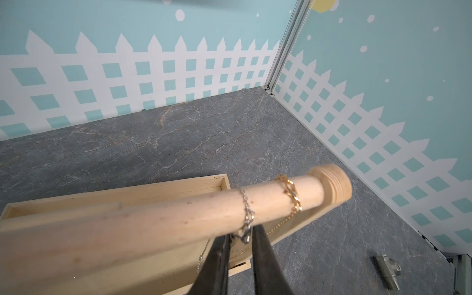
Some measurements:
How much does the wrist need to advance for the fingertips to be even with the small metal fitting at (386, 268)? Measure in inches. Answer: 4.7
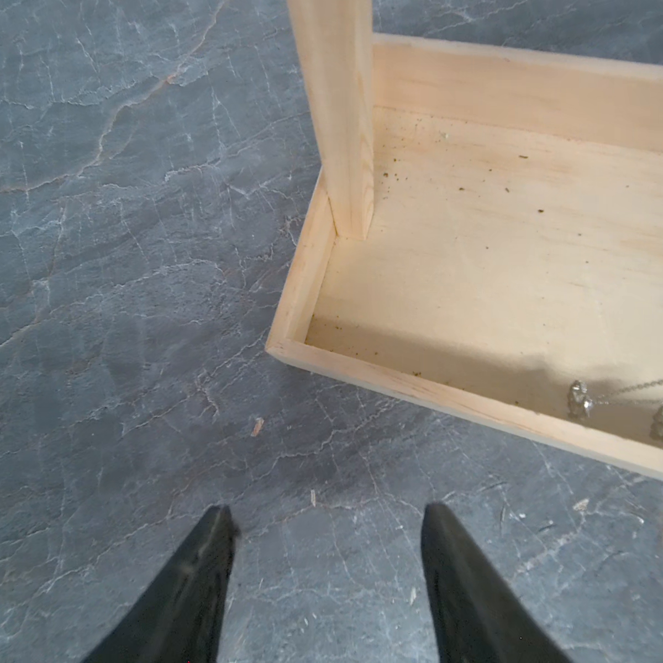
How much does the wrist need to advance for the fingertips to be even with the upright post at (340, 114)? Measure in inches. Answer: 2.6
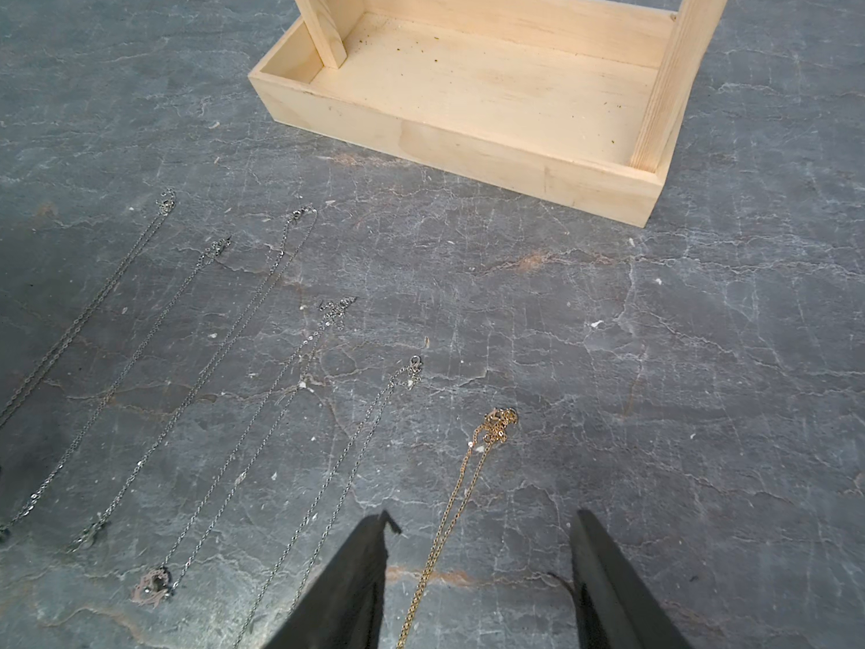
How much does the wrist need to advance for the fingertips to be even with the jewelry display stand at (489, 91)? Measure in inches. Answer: 11.8
